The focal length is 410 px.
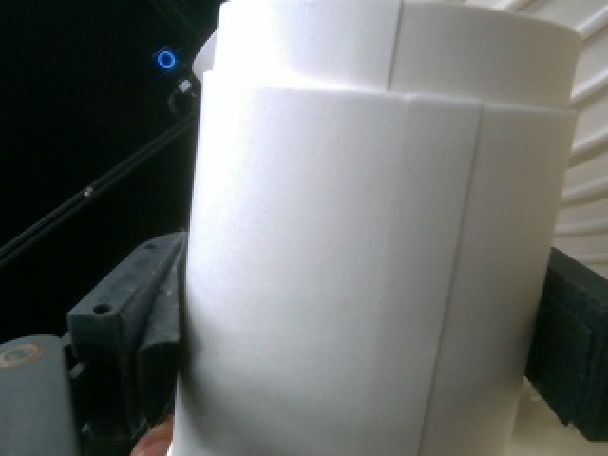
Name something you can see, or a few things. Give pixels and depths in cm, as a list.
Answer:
- cup (375,247): 5.7 cm

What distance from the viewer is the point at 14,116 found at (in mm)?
1160

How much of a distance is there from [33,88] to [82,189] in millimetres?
321

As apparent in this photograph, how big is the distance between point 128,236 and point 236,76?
4.480 feet

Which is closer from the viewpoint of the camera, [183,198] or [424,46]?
[424,46]

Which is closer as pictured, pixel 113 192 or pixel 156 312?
pixel 156 312

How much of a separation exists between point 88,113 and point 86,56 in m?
0.192

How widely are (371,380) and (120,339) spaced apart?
1.55 inches

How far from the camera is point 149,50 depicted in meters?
1.442

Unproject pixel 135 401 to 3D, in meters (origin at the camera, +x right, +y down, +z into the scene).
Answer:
(-0.028, 0.029, 0.069)

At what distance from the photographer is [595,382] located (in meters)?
0.069

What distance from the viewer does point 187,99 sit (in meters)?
1.501

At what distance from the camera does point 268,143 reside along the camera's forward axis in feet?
0.191

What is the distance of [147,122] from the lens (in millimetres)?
1400

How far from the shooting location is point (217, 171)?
0.066 m

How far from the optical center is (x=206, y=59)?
19.4 centimetres

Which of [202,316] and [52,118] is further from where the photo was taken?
[52,118]

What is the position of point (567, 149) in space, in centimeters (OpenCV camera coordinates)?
(4.2, -1.3, 6.6)
